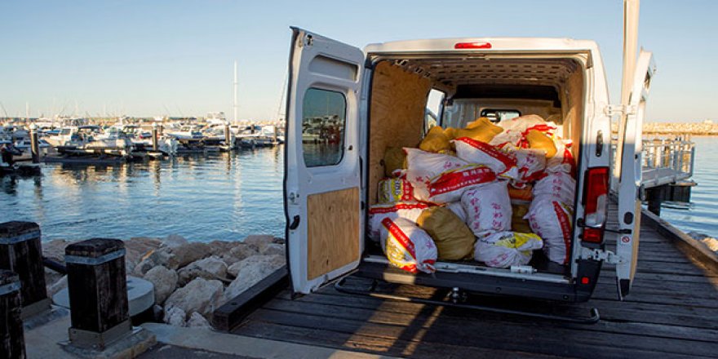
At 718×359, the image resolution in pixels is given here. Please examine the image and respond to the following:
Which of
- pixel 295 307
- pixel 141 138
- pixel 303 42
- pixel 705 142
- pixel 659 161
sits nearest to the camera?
pixel 303 42

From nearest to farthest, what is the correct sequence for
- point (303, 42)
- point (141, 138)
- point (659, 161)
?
point (303, 42), point (659, 161), point (141, 138)

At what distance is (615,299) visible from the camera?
4.52m

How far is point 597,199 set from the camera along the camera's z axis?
138 inches

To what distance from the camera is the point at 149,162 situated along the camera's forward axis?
131ft

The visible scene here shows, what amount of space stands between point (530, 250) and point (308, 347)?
75.7 inches

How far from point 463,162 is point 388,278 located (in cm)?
136

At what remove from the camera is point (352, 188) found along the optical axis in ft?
13.4

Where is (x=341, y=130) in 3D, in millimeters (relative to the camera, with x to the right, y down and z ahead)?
(-142, -393, 4094)

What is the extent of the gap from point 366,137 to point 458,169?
0.91 meters

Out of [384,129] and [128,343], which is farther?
[384,129]

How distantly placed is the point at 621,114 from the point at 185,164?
39.4 m

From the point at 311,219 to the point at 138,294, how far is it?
5.61ft

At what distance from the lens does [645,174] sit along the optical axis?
16.4 m

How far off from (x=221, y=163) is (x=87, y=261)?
1535 inches

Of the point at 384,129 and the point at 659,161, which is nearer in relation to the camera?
the point at 384,129

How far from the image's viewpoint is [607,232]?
7617 mm

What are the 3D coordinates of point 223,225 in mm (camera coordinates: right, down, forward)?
(-4668, 1594, 17469)

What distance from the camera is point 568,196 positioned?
14.3 ft

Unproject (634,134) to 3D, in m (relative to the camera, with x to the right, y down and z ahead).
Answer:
(1.86, -0.31, 3.42)

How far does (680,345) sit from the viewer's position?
3.53m

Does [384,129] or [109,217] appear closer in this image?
[384,129]

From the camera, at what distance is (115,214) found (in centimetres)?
1944
